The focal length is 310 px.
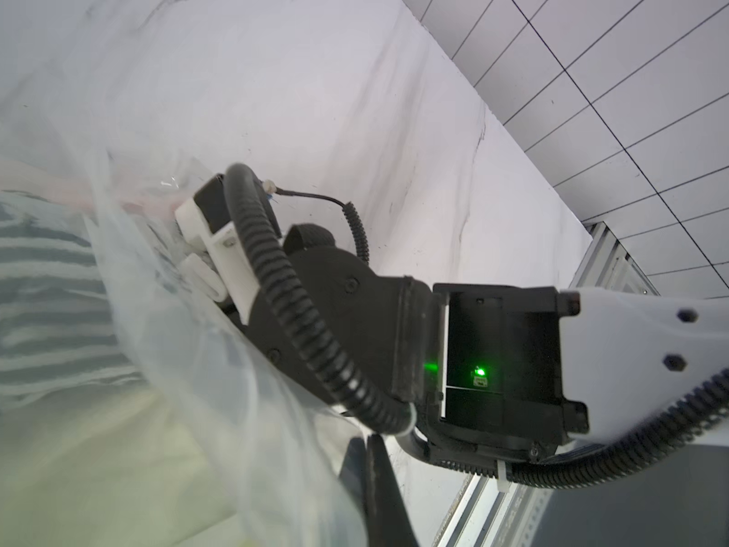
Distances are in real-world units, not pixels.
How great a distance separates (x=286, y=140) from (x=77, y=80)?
0.20m

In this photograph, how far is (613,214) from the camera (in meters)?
0.53

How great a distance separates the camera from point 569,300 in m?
0.13

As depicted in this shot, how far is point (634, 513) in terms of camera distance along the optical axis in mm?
438

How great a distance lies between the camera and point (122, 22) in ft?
1.02

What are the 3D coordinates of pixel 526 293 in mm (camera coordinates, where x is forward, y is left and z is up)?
(140, -72, -8)

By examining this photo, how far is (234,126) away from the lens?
33.4 cm

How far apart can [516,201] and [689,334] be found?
414 millimetres

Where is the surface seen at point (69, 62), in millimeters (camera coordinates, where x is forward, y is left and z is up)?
(283, 285, 191)

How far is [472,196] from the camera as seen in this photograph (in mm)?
453

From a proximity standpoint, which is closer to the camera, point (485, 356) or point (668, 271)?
point (485, 356)

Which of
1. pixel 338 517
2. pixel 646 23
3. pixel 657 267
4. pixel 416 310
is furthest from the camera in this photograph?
pixel 657 267

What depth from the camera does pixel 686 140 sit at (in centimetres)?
42.2

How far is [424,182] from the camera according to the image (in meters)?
0.42

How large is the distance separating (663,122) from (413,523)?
0.56 meters

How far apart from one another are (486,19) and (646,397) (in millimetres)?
546

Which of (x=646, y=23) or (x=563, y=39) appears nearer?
(x=646, y=23)

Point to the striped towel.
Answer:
(11, 294)
